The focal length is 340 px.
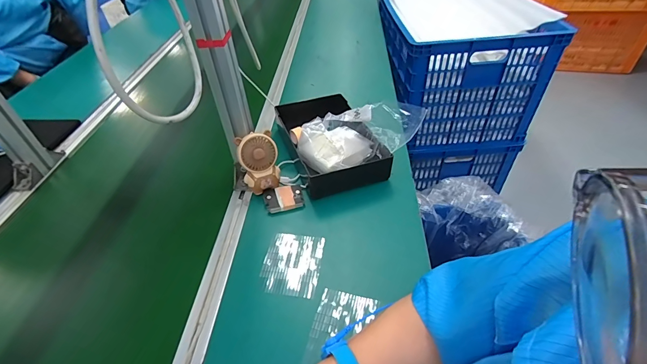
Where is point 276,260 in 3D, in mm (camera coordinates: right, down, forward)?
(-73, 120, 518)

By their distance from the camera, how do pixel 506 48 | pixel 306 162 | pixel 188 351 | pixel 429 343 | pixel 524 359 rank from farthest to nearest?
pixel 506 48, pixel 306 162, pixel 188 351, pixel 429 343, pixel 524 359

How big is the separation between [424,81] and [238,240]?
2.588 feet

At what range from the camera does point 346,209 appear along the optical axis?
58.9 centimetres

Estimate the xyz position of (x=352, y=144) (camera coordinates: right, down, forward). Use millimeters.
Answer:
(57, -74, 658)

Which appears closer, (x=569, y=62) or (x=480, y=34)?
(x=480, y=34)

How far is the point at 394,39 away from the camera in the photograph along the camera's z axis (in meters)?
1.196

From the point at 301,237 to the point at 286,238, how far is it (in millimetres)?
25

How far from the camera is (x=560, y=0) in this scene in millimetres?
2039

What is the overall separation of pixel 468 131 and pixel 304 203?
835 millimetres

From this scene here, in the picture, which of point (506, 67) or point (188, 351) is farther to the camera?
point (506, 67)

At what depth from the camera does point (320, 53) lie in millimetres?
1089

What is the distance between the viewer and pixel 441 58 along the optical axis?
3.270 ft

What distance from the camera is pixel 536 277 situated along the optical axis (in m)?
0.238

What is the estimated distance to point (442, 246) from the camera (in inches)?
30.89

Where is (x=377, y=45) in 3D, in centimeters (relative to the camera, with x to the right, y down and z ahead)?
(18.9, -48.0, 118.0)

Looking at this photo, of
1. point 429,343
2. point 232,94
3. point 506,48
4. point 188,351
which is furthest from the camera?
point 506,48

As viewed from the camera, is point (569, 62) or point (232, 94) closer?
point (232, 94)

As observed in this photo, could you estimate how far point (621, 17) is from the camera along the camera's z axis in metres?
2.097

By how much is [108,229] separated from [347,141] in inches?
19.67

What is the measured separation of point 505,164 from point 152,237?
1216 mm

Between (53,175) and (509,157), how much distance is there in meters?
1.380

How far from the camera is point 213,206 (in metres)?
0.735
